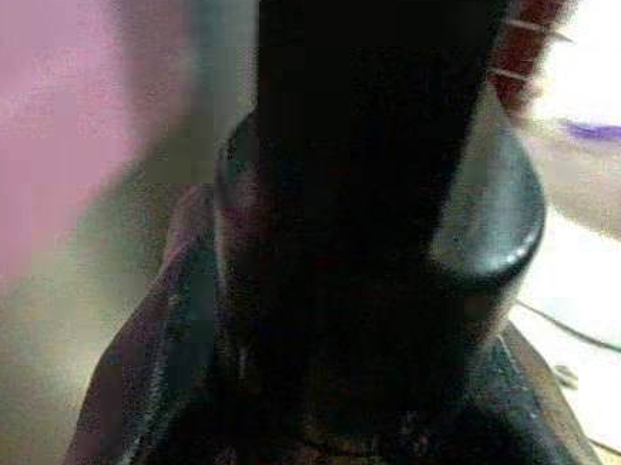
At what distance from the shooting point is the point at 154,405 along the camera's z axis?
0.06m

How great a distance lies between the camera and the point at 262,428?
0.07m

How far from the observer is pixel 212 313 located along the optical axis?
6.6cm

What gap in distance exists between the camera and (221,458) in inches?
2.56

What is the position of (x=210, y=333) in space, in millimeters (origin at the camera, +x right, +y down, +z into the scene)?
(-11, 11, 65)

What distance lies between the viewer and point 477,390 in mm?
65

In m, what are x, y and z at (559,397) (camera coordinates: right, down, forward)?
(0.027, 0.018, 0.067)

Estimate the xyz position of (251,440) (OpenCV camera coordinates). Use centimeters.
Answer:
(-0.7, 2.4, 6.9)

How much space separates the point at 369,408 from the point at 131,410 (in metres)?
0.02

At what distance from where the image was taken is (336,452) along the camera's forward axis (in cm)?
6.6

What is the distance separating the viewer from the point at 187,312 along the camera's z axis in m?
0.07

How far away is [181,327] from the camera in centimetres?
6.3

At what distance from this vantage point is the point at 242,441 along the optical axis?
7.0 cm
